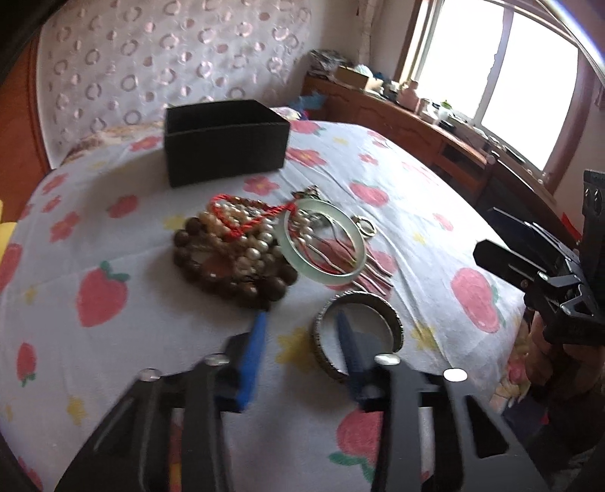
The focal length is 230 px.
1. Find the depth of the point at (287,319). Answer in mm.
140 mm.
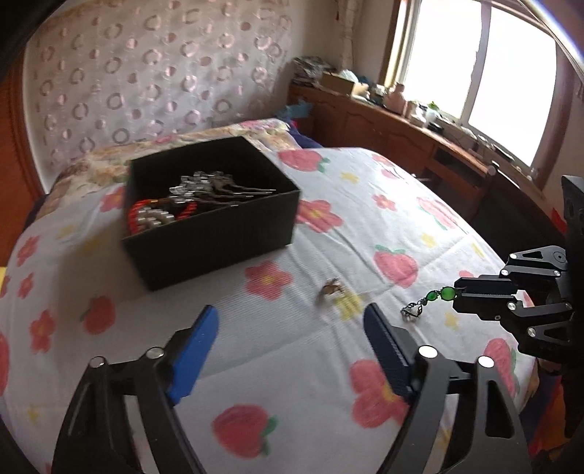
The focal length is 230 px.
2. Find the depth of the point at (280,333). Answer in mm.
144 mm.
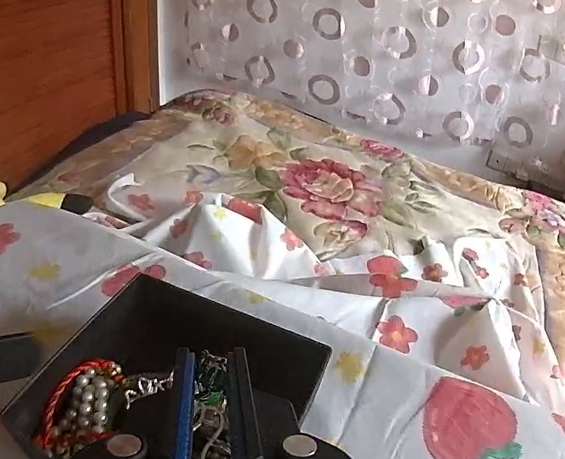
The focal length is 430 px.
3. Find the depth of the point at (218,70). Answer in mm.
2096 mm.
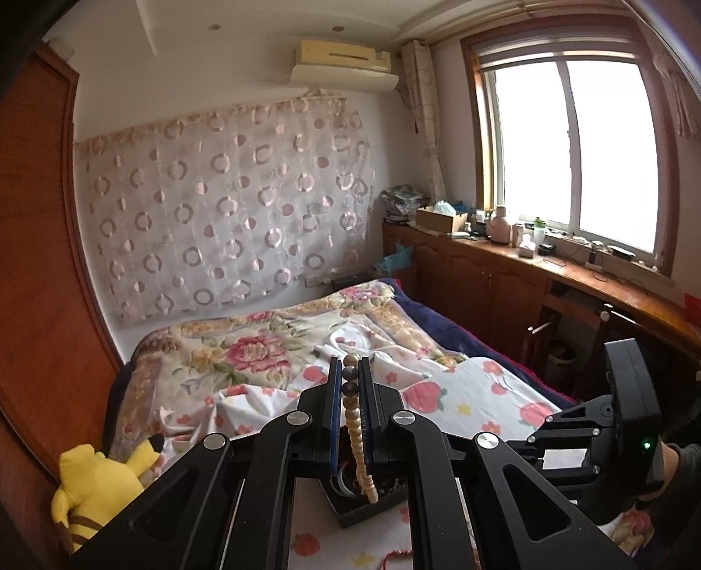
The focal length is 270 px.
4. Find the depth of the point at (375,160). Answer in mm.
2094 mm.
